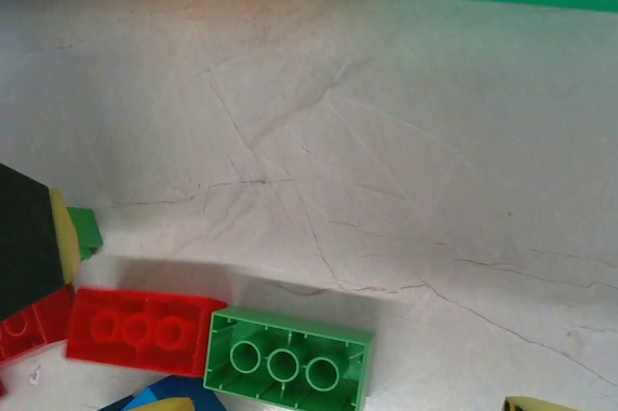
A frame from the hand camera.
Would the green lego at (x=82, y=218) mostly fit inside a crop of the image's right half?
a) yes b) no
b
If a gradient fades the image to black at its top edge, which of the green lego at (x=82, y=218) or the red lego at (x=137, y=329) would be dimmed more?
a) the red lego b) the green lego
b
